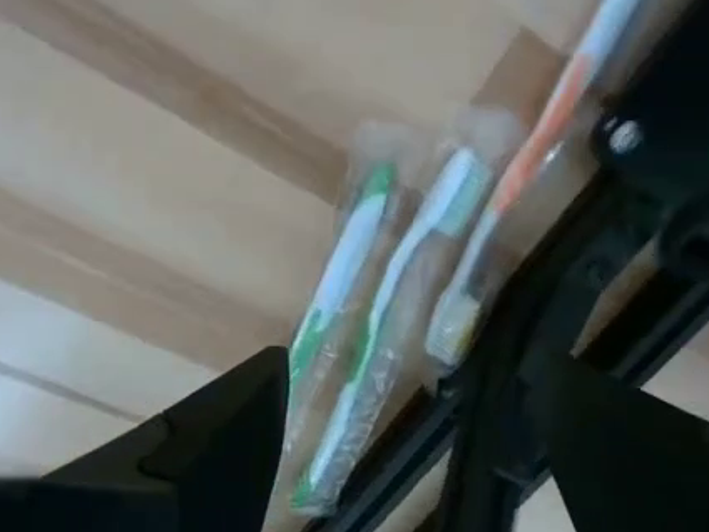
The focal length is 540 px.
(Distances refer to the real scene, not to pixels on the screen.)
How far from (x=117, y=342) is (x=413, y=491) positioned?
149mm

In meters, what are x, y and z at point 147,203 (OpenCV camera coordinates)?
(-0.074, -0.022, 0.195)

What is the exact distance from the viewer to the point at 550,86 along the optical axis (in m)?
0.187

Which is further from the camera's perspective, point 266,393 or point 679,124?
point 679,124

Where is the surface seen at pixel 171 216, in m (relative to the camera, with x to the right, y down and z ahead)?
(-0.066, -0.018, 0.198)

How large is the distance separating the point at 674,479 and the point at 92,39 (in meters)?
0.187

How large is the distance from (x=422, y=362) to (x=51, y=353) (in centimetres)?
15.2

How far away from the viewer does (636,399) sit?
0.080 meters

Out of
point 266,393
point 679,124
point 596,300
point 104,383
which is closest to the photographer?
point 266,393

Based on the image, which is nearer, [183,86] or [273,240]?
[183,86]

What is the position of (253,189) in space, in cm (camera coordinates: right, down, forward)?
(-3.6, -2.7, 19.6)

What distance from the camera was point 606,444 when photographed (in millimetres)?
78

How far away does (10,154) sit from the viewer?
184 mm

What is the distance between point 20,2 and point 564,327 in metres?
0.205

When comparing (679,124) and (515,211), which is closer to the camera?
(679,124)

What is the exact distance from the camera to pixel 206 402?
79mm

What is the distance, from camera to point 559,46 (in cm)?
18.1

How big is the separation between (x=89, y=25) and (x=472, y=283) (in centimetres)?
15.7

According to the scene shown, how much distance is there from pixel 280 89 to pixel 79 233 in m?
0.090

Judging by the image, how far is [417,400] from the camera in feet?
0.774

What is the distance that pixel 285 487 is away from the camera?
262 millimetres

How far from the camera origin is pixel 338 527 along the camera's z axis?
258 mm

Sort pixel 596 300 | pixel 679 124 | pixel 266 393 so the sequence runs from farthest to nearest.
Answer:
pixel 596 300 → pixel 679 124 → pixel 266 393
